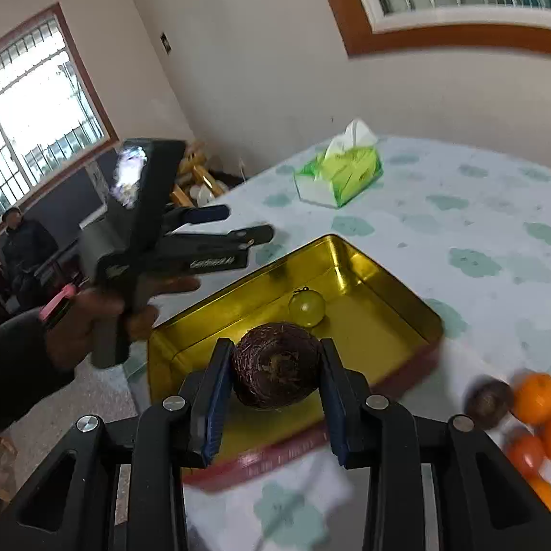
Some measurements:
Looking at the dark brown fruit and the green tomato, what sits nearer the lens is the dark brown fruit.
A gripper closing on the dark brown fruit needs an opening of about 1.3 inches.
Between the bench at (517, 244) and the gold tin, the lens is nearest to the gold tin.
